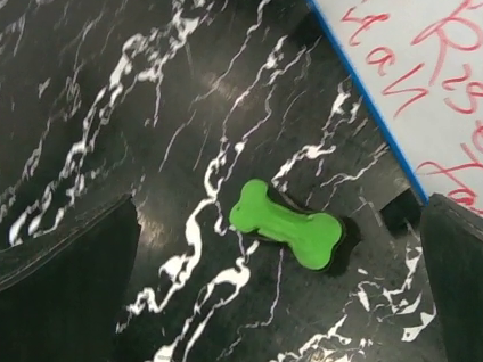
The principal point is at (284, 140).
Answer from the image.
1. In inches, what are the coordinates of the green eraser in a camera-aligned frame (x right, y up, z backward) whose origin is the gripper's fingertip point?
(0.9, -1.5, -6.1)
